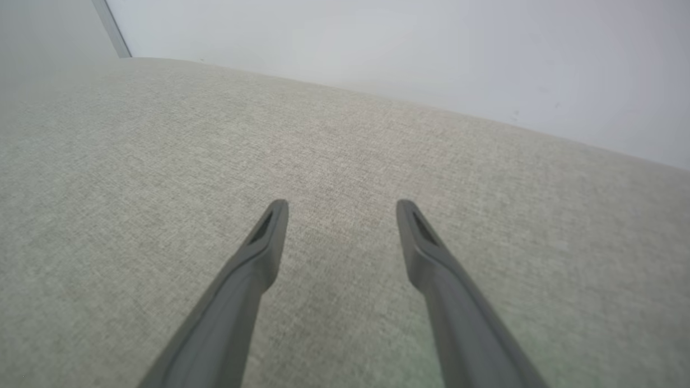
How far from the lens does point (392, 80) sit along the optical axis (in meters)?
0.42

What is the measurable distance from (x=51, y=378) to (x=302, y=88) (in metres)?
0.25

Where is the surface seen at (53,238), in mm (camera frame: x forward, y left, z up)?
(125, 143, -22)

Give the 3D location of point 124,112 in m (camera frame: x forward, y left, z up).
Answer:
(0.229, 0.193, 0.072)

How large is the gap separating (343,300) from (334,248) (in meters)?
0.02

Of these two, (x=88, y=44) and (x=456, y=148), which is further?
(x=88, y=44)

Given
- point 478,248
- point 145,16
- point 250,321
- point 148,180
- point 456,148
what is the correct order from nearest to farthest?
1. point 250,321
2. point 478,248
3. point 148,180
4. point 456,148
5. point 145,16

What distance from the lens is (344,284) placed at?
0.11m

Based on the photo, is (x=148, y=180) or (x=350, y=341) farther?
(x=148, y=180)

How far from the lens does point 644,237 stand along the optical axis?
0.12m

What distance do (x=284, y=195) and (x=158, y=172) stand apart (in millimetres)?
83

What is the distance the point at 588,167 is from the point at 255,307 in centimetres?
20.6

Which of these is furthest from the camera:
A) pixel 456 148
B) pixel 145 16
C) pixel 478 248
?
pixel 145 16

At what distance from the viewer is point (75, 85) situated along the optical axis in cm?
29.8

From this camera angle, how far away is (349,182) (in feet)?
0.50

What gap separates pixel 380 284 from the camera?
0.11 meters

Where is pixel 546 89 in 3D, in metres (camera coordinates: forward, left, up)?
(0.326, -0.244, 0.127)

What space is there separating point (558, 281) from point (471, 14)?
1.097 feet

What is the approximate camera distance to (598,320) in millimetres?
96

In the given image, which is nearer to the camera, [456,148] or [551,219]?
[551,219]

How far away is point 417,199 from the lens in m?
0.14

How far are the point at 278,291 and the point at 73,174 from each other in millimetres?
164

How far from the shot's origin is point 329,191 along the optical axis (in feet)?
0.48
